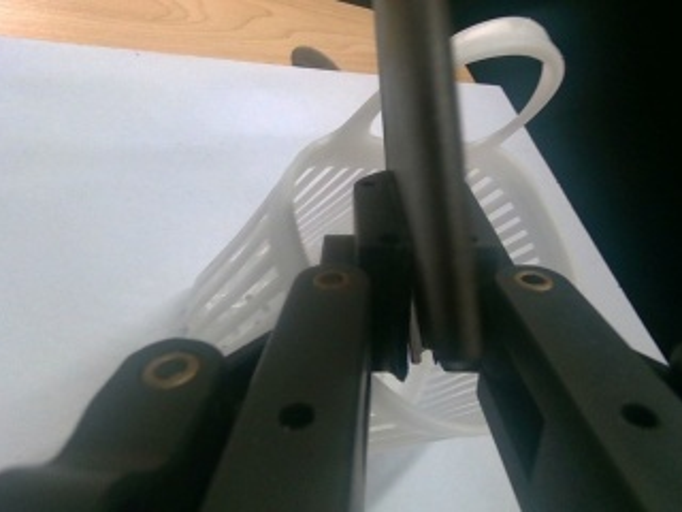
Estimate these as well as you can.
distance from camera to pixel [52, 348]: 15.2 centimeters
depth offset pixel [209, 150] relative to pixel [82, 389]: 7.3 centimeters
less depth (pixel [24, 126] vs pixel [18, 414]): pixel [18, 414]
pixel [359, 99] camera depth: 32.0 centimeters
pixel [69, 274] distance from lens: 16.5 centimeters
pixel [18, 414] to pixel [69, 274] straight line: 4.7 centimeters
